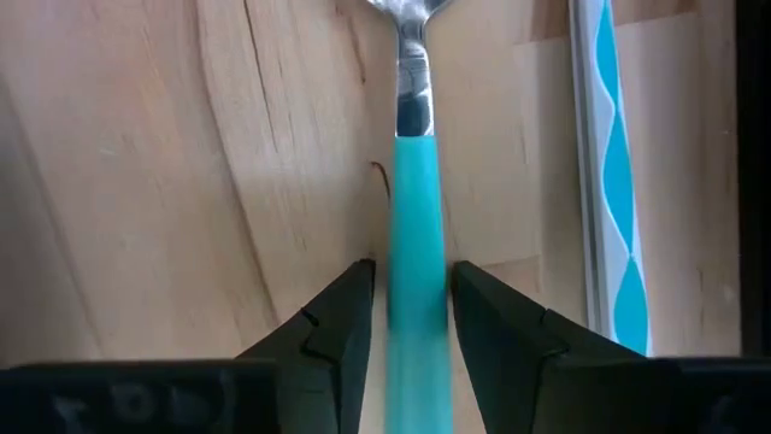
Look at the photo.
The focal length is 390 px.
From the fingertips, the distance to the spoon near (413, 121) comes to 4.4 centimeters.
